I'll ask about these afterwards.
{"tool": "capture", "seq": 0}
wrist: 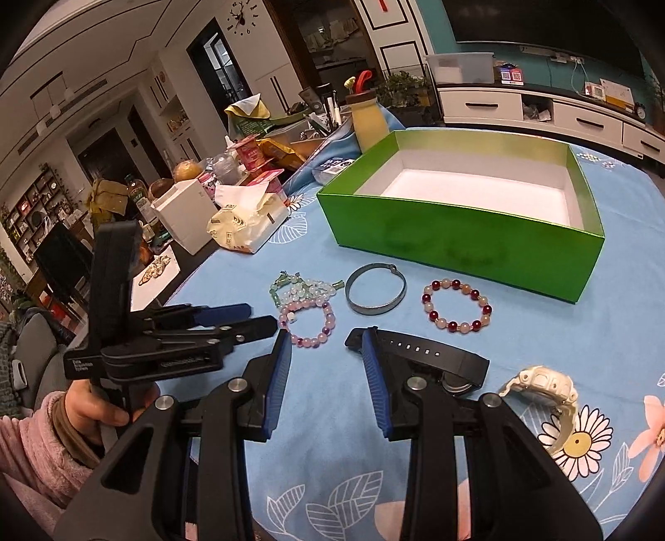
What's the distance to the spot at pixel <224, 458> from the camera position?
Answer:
0.047m.
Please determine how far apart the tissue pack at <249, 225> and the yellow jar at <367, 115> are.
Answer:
0.309m.
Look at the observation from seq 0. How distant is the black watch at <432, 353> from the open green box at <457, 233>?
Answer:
0.100m.
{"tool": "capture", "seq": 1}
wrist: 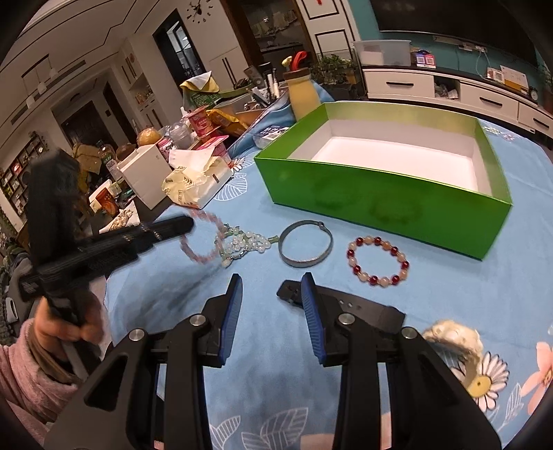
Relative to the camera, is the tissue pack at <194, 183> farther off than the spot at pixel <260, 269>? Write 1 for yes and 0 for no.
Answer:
1
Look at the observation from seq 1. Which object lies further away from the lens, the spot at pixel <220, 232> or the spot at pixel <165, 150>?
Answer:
The spot at pixel <165, 150>.
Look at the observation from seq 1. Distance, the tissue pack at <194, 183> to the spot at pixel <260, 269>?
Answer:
0.194m.
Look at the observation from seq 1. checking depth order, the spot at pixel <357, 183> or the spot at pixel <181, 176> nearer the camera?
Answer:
The spot at pixel <357, 183>.
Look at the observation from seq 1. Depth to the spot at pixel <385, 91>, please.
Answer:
1.333m.
